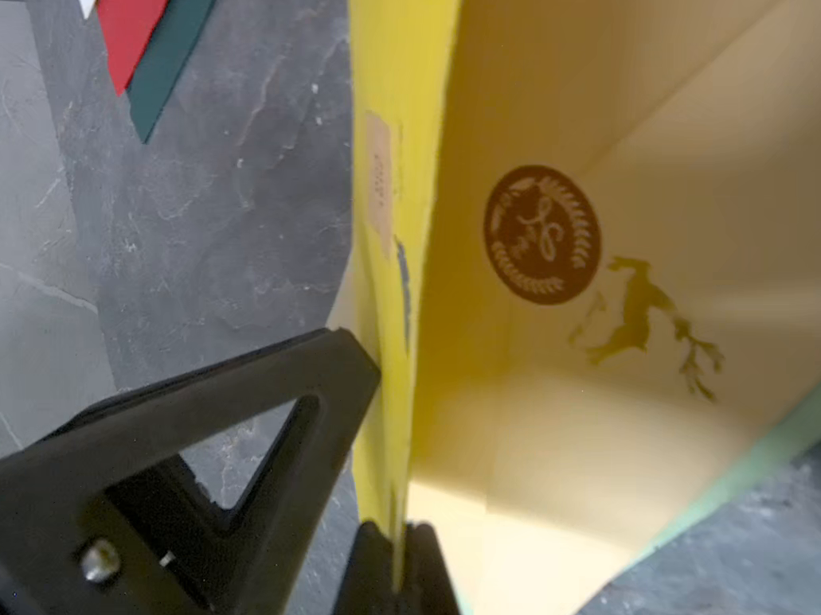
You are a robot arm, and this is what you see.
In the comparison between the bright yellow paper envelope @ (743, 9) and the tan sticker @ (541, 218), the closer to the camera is the bright yellow paper envelope.
